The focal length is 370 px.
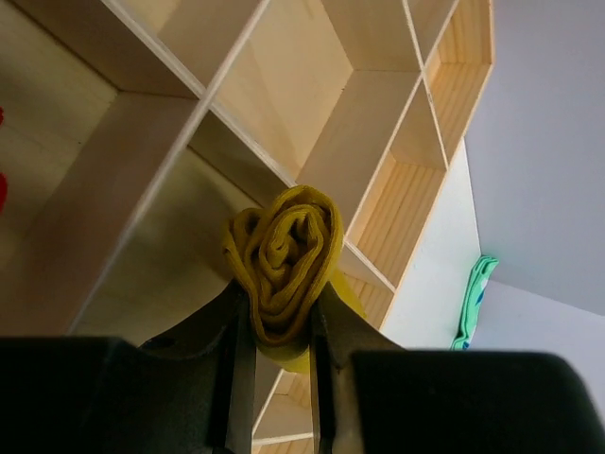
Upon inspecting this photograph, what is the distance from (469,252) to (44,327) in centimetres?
71.7

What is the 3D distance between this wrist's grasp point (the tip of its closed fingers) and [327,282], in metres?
0.036

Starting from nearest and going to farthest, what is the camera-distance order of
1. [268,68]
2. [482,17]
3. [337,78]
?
[268,68] < [337,78] < [482,17]

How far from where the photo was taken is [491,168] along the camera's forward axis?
0.509 metres

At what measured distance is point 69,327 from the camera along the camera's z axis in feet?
0.302

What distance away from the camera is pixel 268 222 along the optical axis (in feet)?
0.399

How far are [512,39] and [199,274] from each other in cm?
33.1

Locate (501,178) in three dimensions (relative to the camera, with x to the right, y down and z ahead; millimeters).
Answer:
(282, -72, 517)

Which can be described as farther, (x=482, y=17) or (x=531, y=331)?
(x=531, y=331)

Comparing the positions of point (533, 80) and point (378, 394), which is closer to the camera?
point (378, 394)

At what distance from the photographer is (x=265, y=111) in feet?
0.609

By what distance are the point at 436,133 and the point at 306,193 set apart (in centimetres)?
17.3

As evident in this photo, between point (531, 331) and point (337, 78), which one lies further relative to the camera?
point (531, 331)

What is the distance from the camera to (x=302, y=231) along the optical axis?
12.2cm

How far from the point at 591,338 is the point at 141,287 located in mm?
967

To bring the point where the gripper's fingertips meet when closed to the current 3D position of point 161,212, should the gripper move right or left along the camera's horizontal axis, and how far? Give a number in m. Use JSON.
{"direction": "left", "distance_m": 0.053}

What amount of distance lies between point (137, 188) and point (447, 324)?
0.738 meters

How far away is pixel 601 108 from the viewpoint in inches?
13.32

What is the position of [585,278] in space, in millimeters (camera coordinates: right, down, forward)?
(524, 90, 673)

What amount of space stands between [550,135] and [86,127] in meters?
0.446

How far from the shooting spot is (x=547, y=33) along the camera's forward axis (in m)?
0.300

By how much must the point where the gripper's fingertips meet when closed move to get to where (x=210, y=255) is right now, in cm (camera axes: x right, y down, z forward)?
(-3.9, -0.5, 3.4)

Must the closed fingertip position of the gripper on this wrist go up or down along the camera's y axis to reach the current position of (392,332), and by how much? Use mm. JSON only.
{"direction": "down", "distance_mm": 111}

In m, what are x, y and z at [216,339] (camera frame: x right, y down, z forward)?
(-0.017, 0.022, 0.075)

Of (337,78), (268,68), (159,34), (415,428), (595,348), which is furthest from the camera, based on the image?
(595,348)

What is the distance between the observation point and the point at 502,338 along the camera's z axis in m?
0.871

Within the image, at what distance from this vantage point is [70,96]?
117mm
